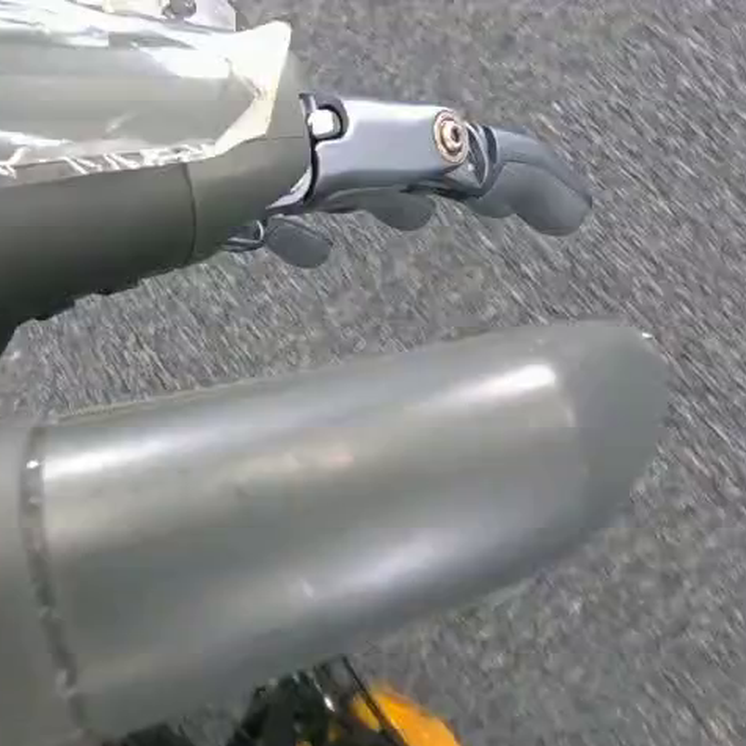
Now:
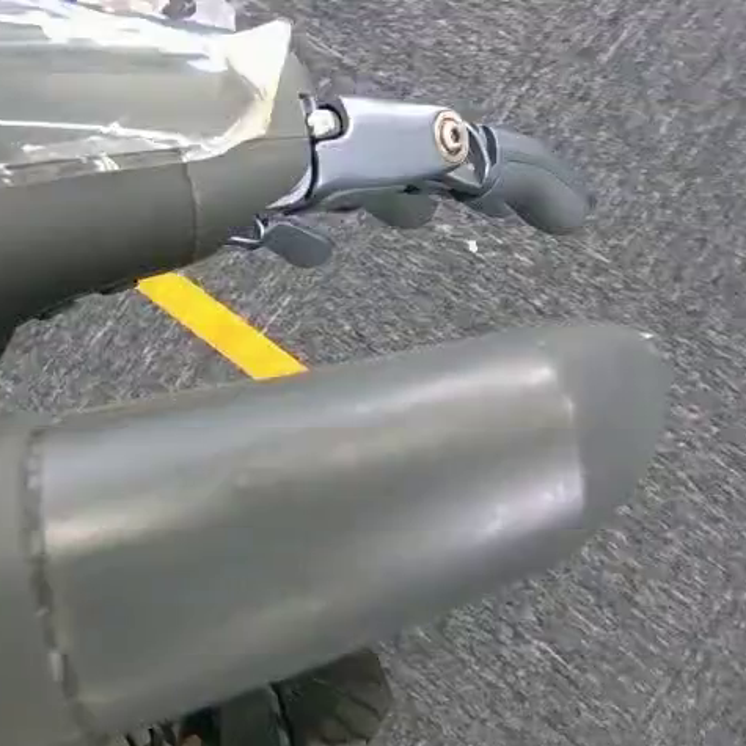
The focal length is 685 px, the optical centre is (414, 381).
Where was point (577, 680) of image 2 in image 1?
out of view
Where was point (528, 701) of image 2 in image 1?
out of view
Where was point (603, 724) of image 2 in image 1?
out of view
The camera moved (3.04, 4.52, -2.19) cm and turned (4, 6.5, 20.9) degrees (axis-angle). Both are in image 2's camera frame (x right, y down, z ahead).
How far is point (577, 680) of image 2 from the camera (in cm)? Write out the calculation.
Same point in image 1: out of view, so can't triangulate
Depth ≈ 41.9 cm
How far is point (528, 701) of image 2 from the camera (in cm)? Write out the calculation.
Same point in image 1: out of view, so can't triangulate
Depth ≈ 42.1 cm
